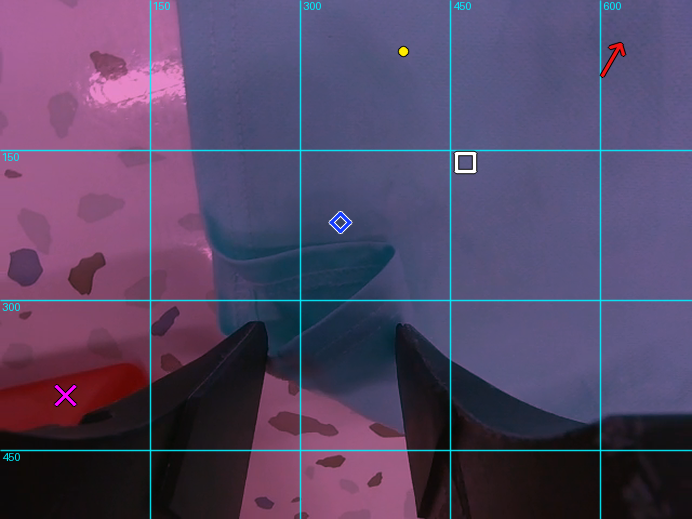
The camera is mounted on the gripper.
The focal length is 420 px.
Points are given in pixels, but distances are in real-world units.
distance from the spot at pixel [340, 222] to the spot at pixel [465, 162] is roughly 5.0 cm
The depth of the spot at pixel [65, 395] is 16.2 cm.
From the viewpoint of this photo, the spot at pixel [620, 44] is 14.1 cm away.
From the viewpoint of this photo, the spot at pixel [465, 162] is 15.2 cm away.
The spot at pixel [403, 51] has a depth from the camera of 13.8 cm.
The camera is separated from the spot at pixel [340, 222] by 15.7 cm.
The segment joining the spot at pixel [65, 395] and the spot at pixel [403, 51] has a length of 17.8 cm.
